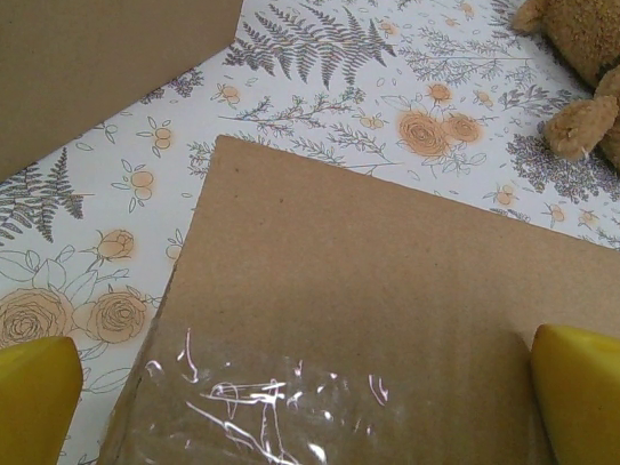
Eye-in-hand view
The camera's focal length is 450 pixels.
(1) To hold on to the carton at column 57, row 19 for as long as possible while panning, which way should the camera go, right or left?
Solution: Left
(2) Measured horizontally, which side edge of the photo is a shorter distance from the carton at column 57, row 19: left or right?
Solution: Left
